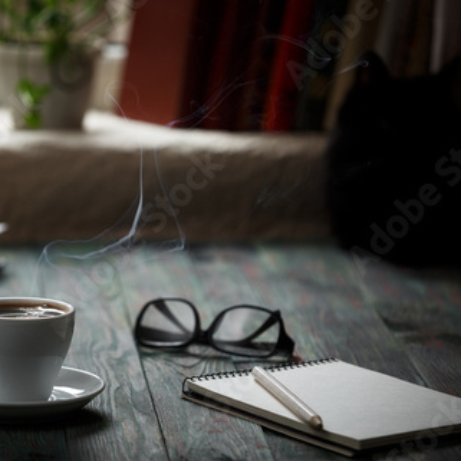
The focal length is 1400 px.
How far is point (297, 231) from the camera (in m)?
1.908
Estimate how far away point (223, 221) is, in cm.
189.8
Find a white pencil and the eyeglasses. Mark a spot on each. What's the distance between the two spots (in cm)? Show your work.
White pencil: at (287, 398), depth ≈ 112.3 cm
Eyeglasses: at (219, 333), depth ≈ 139.3 cm
Difference in the image plane ≈ 5.5 cm
Depth difference = 139.3 - 112.3 = 27.0 cm
Total distance = sqrt(difference in the image plane^2 + depth difference^2) = sqrt(5.5^2 + 27.0^2) = 27.6 cm
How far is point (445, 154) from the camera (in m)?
1.692
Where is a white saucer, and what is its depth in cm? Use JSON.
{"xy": [16, 411], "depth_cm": 109.1}
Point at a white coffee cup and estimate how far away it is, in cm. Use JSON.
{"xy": [13, 345], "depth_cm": 107.9}
